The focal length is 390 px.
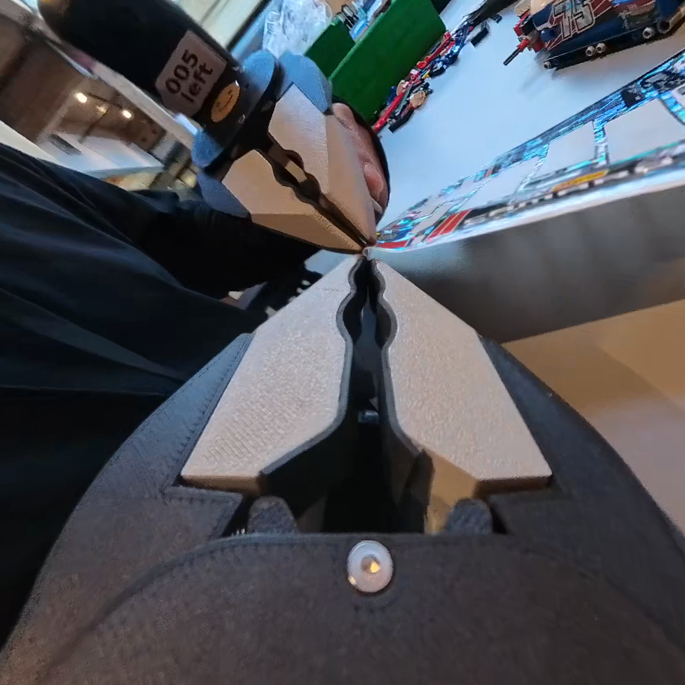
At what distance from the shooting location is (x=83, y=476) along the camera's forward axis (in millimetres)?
197

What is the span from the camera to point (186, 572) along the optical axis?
5.4cm

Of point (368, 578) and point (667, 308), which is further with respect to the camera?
point (667, 308)

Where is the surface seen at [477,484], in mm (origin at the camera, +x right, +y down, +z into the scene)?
(23, 23, 65)

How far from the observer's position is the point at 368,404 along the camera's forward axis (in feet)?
0.682

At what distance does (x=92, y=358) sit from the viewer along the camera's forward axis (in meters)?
0.229

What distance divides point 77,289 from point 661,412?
304mm

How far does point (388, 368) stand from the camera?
8.7 cm

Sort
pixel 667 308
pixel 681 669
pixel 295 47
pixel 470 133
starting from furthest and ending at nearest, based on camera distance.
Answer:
pixel 295 47 → pixel 470 133 → pixel 667 308 → pixel 681 669

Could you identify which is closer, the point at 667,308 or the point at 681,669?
the point at 681,669

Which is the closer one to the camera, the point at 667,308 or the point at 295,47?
the point at 667,308

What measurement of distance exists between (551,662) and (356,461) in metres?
0.132

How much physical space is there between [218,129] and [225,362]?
18.0 cm

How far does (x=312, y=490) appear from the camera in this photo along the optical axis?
0.243ft

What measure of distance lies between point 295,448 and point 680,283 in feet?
0.425

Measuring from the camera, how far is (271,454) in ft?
0.234

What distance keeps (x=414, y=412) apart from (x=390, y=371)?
0.040 feet

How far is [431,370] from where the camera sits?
0.282 feet

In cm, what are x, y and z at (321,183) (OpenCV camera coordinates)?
(-0.8, -6.4, 15.0)

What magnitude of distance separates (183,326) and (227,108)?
6.21 inches

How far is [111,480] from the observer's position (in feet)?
0.227

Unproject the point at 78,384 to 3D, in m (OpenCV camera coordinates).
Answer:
(-0.136, 0.020, 0.217)

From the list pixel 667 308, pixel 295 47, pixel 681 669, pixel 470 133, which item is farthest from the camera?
pixel 295 47
